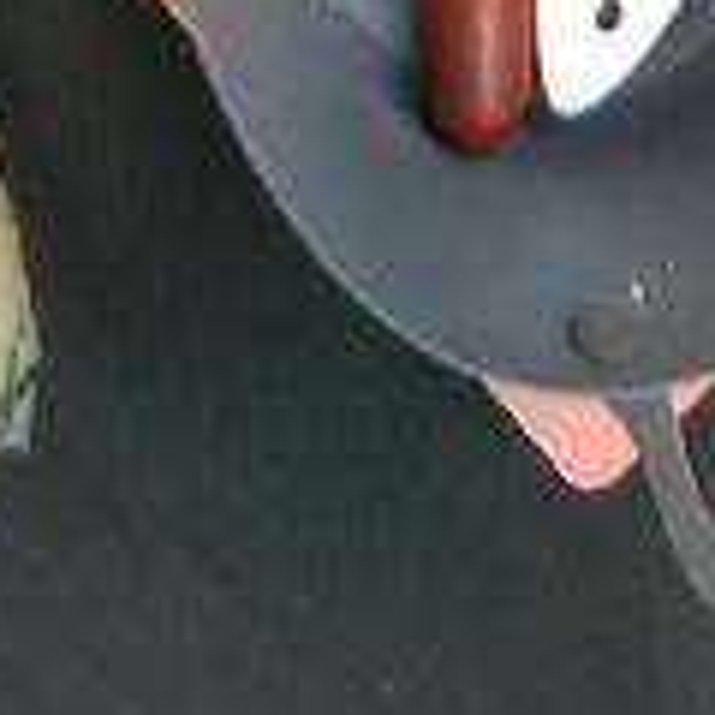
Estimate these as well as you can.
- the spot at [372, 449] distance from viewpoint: 208 millimetres
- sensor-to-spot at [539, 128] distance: 152 millimetres
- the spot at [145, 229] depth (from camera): 176 millimetres
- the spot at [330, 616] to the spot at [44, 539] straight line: 89 millimetres
